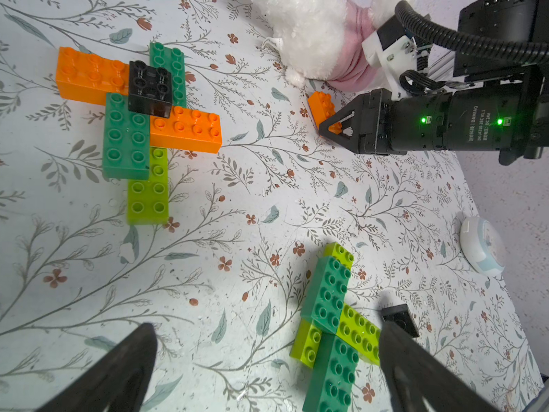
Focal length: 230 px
Question: Would the surface at (x=505, y=35) be farther from the viewpoint than the surface at (x=455, y=217)?
Answer: No

Question: the depth at the surface at (x=307, y=187)? (Unit: millimetres) Use a full sentence.
Answer: In camera coordinates, the surface at (x=307, y=187) has a depth of 315 mm.

Question: Estimate the distance between the camera and the surface at (x=477, y=111). (Unit: millimetres) Use a full sentence.
Answer: Relative to the camera, the surface at (x=477, y=111) sits at a depth of 217 mm.

Question: Along the viewing direction, how far away is the surface at (x=43, y=19)? (Unit: millimetres) Use a full sentence.
Answer: From where the picture was taken, the surface at (x=43, y=19) is about 214 mm away.

Question: depth of the surface at (x=53, y=29)
(Unit: millimetres) Use a full sentence.
Answer: The surface at (x=53, y=29) is at a depth of 216 mm.

Question: The surface at (x=53, y=29) from the surface at (x=455, y=217), distance? (Unit: millimetres) Use a full sentence.
Answer: Taking depth into account, the surface at (x=53, y=29) and the surface at (x=455, y=217) are 690 mm apart.

Question: What's the as-the-crow-flies distance from the surface at (x=307, y=187) to the surface at (x=505, y=35)? (Unit: millimetres) Use a full sentence.
Answer: A straight line from the surface at (x=307, y=187) to the surface at (x=505, y=35) would be 218 mm long.

Question: The surface at (x=212, y=391) — depth? (Unit: millimetres) Use a full sentence.
Answer: In camera coordinates, the surface at (x=212, y=391) has a depth of 195 mm.

